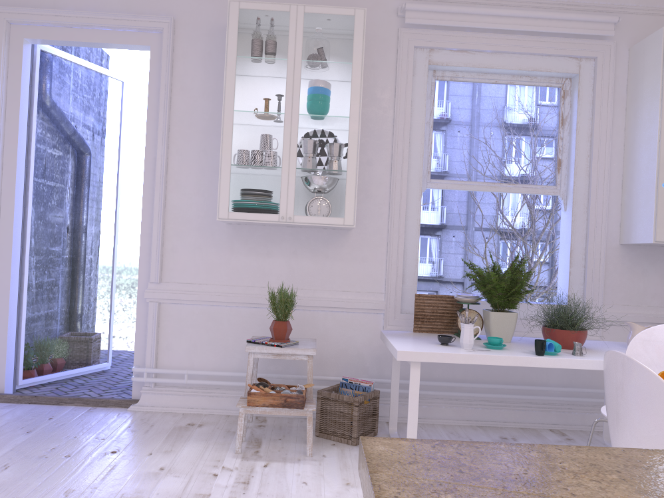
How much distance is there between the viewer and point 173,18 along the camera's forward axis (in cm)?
382

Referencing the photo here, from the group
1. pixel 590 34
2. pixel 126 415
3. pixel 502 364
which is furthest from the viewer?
pixel 590 34

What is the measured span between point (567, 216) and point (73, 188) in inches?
141

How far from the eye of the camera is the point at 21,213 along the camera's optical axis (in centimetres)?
398

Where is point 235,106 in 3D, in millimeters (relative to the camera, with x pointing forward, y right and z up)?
(3479, -568, 844)

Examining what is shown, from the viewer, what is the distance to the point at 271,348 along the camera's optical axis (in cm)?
330

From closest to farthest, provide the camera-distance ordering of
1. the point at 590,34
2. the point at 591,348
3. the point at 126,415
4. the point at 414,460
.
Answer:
the point at 414,460
the point at 591,348
the point at 126,415
the point at 590,34

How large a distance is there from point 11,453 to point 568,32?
4.07 metres

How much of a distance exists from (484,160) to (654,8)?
149cm

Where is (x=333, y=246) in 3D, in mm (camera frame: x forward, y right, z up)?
(3891, 11, 17)

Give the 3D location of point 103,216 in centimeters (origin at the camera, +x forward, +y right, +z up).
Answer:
(472, -183, 26)

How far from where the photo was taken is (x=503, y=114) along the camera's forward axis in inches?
161

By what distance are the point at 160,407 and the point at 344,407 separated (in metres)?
1.25

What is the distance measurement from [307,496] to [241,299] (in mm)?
1535

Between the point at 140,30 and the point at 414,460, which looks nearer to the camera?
the point at 414,460

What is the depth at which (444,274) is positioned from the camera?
7273 mm

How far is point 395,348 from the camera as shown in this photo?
2.95 meters

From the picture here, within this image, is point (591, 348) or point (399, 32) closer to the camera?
point (591, 348)

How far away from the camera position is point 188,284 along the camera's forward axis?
12.7 ft

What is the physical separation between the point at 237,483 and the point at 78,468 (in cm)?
77

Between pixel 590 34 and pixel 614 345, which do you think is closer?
pixel 614 345

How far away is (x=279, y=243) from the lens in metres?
3.88

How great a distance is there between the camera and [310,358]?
10.9ft
